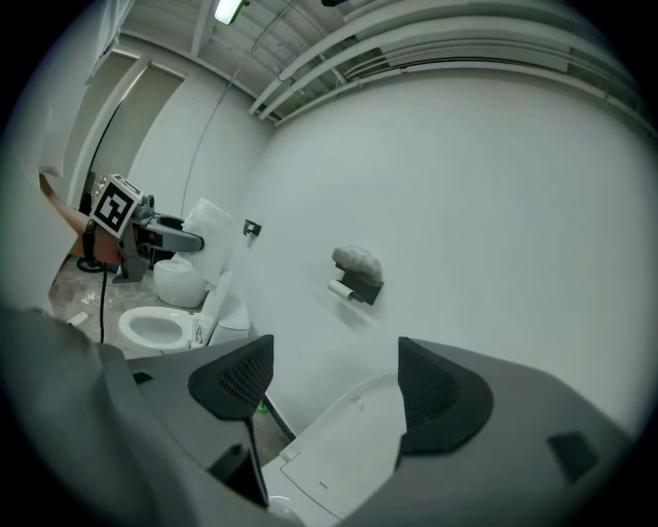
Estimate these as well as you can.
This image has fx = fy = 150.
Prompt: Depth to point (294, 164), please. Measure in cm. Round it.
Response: 119 centimeters

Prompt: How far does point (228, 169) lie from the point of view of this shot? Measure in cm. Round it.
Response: 176 centimeters

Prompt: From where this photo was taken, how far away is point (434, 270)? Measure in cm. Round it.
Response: 44 centimeters

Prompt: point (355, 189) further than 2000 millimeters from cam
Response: no

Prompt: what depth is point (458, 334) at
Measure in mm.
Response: 349 millimeters

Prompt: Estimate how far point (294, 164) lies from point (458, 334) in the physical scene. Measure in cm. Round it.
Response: 150 centimeters

